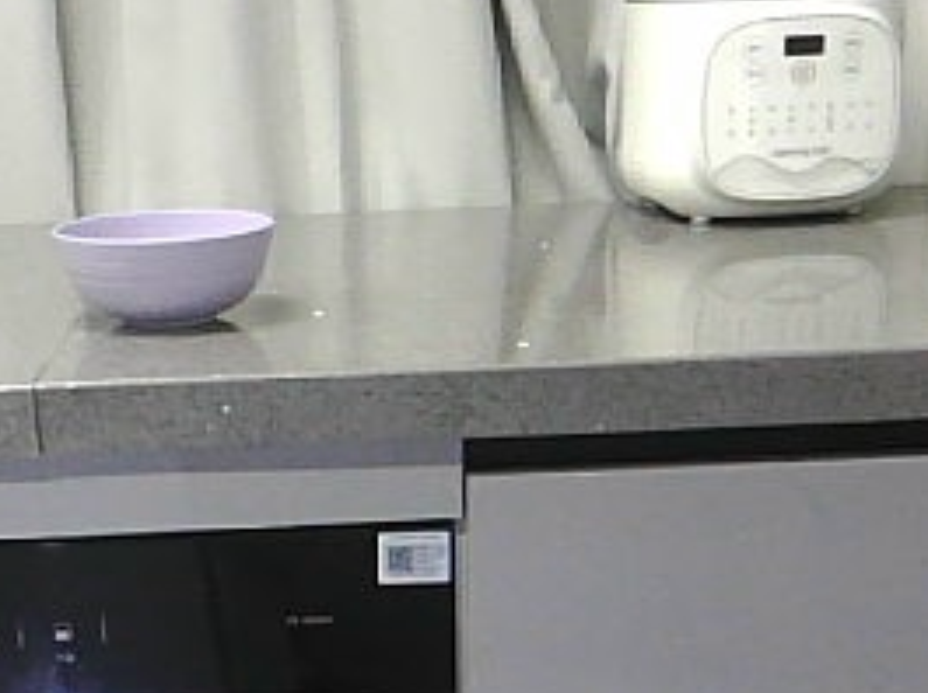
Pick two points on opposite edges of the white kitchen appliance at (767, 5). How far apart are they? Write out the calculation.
Real span ≈ 20.2 cm
Edges: (628, 5), (901, 5)
Span in pixels = 901 − 628 = 273 px
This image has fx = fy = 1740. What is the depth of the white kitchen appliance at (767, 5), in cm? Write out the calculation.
Depth = focal length × real span / span in pixels = 1740 × 20.2 / 273 = 128.7 cm
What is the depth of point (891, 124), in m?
1.323
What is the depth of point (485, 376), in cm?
93.0
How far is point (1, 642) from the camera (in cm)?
99.6
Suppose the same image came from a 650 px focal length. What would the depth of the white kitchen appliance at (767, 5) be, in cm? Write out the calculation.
Depth = focal length × real span / span in pixels = 650 × 20.2 / 273 = 48.1 cm
